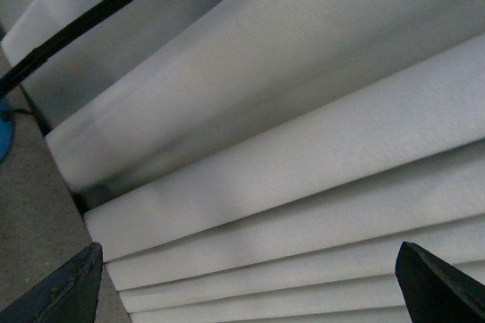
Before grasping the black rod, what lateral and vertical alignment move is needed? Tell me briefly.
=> Move 15.3 centimetres to the left and 0.5 centimetres up.
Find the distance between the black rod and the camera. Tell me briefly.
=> Around 26.7 centimetres.
